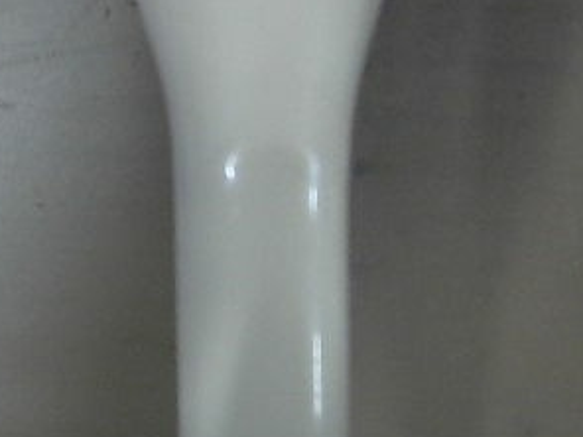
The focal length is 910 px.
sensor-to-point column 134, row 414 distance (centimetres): 37.0
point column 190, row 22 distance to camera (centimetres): 12.5
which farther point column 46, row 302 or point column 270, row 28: point column 46, row 302
